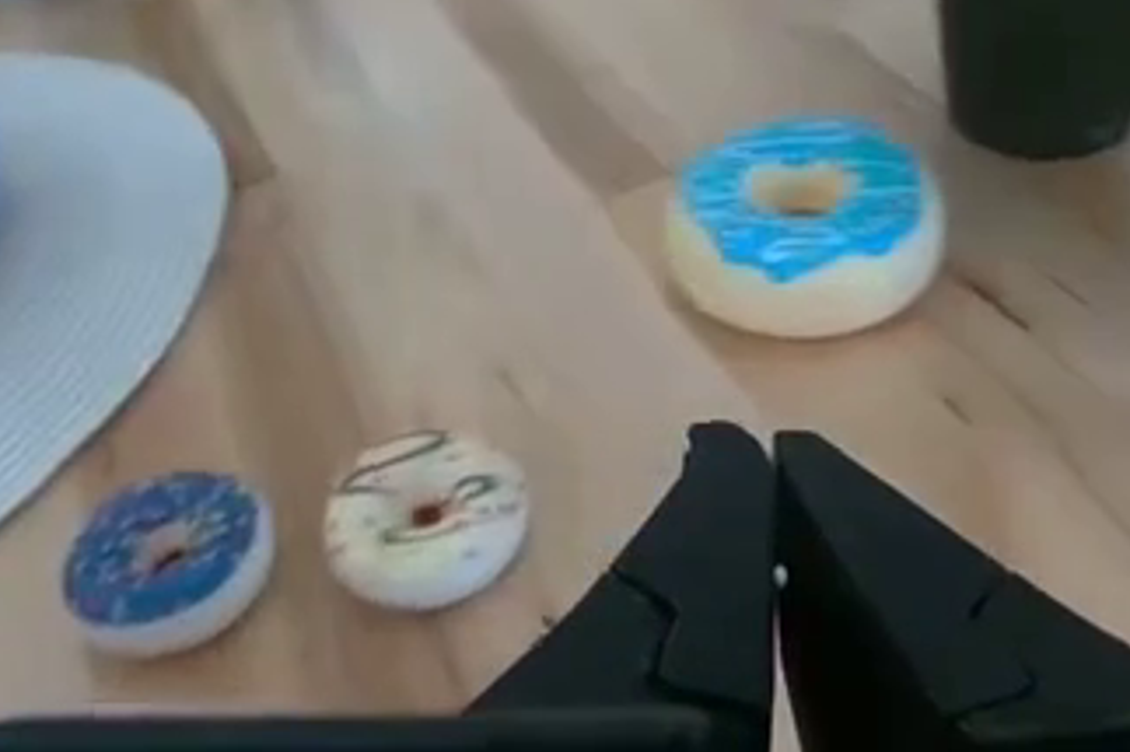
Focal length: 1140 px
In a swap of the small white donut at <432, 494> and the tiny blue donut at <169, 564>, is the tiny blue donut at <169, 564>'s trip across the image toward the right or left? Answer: Right
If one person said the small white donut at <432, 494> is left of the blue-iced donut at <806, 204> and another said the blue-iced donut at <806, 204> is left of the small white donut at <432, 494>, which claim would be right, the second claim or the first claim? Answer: The first claim
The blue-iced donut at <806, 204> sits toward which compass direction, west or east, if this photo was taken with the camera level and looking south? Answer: West
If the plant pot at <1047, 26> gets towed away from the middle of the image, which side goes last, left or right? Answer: Left
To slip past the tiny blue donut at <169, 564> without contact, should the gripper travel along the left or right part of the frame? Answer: Right
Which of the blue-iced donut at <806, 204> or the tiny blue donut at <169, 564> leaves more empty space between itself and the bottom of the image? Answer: The blue-iced donut
